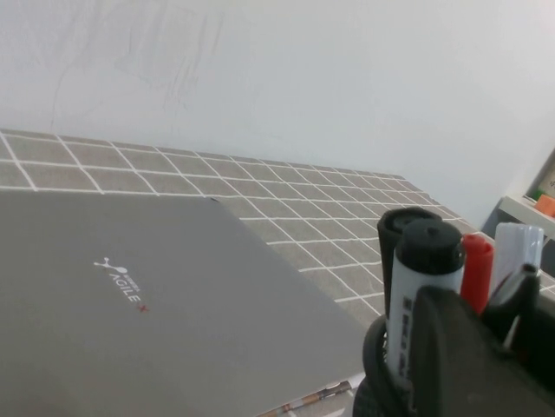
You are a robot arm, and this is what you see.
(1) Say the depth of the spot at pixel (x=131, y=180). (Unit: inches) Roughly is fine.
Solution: 18
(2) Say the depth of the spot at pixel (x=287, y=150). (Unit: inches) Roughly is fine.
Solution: 26
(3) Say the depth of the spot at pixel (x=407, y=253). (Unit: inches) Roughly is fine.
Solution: 5
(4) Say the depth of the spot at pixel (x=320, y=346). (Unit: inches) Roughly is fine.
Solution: 13
